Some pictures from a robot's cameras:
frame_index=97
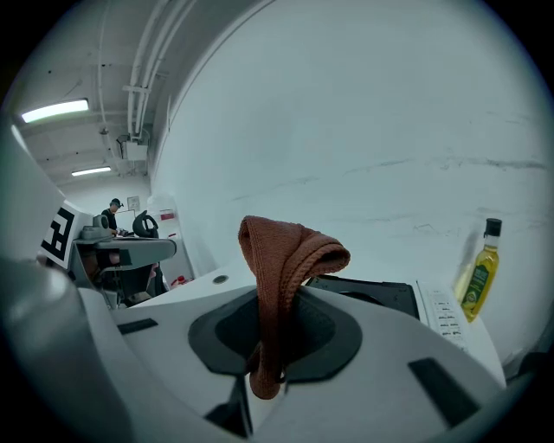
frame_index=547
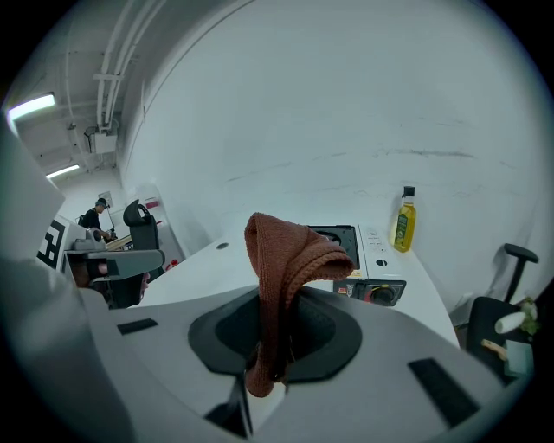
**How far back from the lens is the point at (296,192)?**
Approximately 49.0 cm.

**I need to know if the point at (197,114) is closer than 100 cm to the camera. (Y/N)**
Y.

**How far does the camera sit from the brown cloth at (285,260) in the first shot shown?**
The depth is 9.4 cm.

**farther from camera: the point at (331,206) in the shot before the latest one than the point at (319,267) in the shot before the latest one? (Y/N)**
Y.

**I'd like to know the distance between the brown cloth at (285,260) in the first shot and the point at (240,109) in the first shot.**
Around 56.7 cm.

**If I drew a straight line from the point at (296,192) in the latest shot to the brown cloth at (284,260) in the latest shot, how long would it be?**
About 42.6 cm, straight-line.

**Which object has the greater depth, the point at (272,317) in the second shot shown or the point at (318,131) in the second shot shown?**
The point at (318,131) in the second shot shown is more distant.

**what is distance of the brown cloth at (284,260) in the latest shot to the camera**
9.3 cm, roughly.

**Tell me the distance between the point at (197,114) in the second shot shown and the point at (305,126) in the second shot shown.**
Estimated: 63.0 cm.

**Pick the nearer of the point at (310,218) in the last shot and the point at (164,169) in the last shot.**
Going with the point at (310,218) in the last shot.

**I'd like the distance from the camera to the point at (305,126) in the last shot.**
I'd estimate 38.9 cm.

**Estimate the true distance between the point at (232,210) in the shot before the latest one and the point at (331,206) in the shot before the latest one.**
Approximately 39.3 cm.

